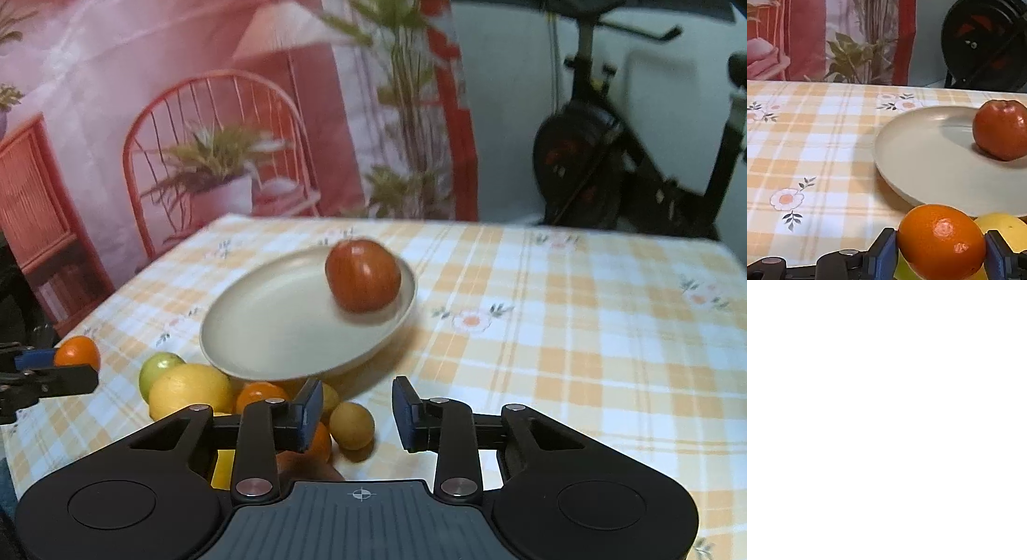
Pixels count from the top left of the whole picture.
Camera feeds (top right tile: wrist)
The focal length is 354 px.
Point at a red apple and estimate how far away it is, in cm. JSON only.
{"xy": [1005, 128], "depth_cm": 35.4}
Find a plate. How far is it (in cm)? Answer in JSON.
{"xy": [935, 165], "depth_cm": 35.5}
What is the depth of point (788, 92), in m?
0.478
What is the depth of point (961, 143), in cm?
39.3
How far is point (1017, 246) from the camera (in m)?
0.212
